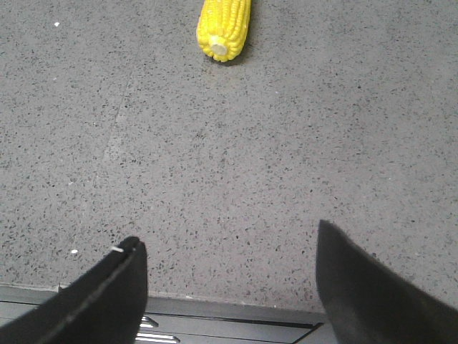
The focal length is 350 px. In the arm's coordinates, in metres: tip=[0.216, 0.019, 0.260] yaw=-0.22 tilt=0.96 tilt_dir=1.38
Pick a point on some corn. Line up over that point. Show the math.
Corn: pixel (222, 31)
Where the gripper would land: (245, 337)
Offset right in the picture: about -0.010 m
Offset up in the picture: about 0.265 m
Picture right, in the arm's axes = (cos(yaw), sin(yaw)) = (cos(-0.22), sin(-0.22)) = (0.976, -0.218)
Picture up, in the arm's axes = (-sin(yaw), cos(yaw)) = (0.218, 0.976)
Move = offset right * picture right + offset up * picture up = -0.010 * (0.976, -0.218) + 0.265 * (0.218, 0.976) = (0.048, 0.261) m
New position = tip + move = (0.216, 0.019) + (0.048, 0.261) = (0.264, 0.280) m
Distance to move = sqrt(0.048^2 + 0.261^2) = 0.265 m
Lined up to begin with (within 0.02 m)? 0.265 >= 0.02, so no
